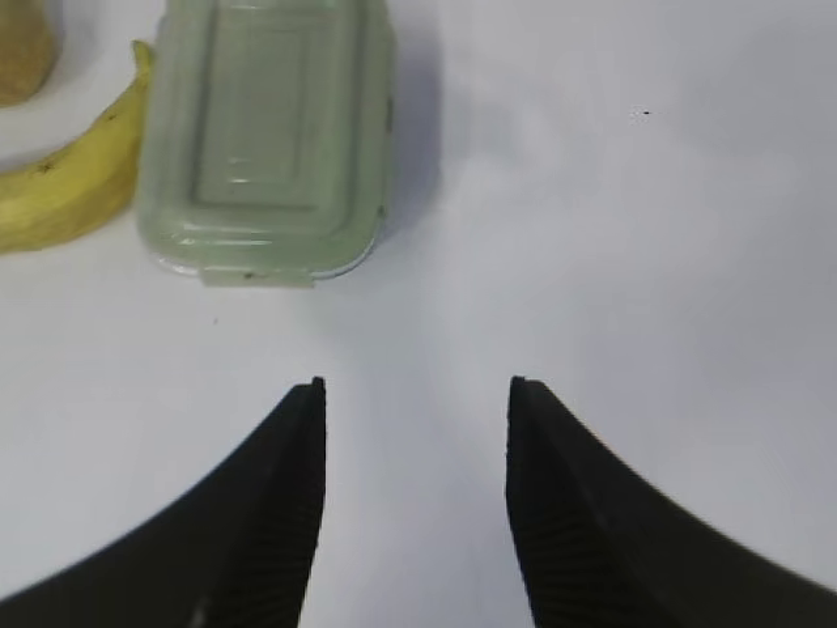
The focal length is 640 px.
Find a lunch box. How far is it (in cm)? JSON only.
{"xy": [267, 138], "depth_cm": 26.6}
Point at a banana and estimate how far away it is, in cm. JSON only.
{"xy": [72, 177], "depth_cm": 29.1}
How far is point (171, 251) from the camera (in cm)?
26.1
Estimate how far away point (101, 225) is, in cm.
32.0
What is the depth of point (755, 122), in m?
0.351
